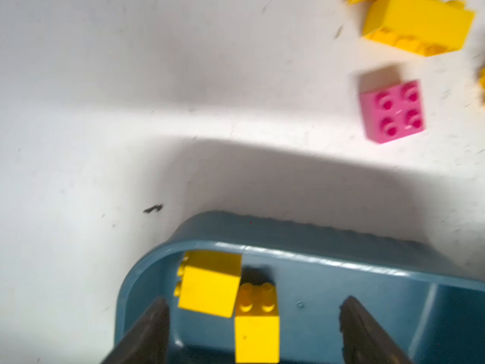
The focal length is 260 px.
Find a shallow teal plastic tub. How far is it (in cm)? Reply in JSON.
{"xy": [463, 326], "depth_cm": 18.8}
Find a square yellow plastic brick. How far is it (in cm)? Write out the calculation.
Location: (210, 270)
Edges: (178, 276), (238, 287)
Size in pixels = sqrt((238 - 178)^2 + (287 - 276)^2) = 61 px
Physical size: about 4.2 cm
Depth = focal length * physical size / size in pixels = 260 * 4.2 / 61 = 17.9 cm
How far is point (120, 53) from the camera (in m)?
0.177
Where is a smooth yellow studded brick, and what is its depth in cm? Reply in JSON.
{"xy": [412, 22], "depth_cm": 14.4}
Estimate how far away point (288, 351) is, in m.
0.228
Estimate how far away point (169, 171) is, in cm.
19.5
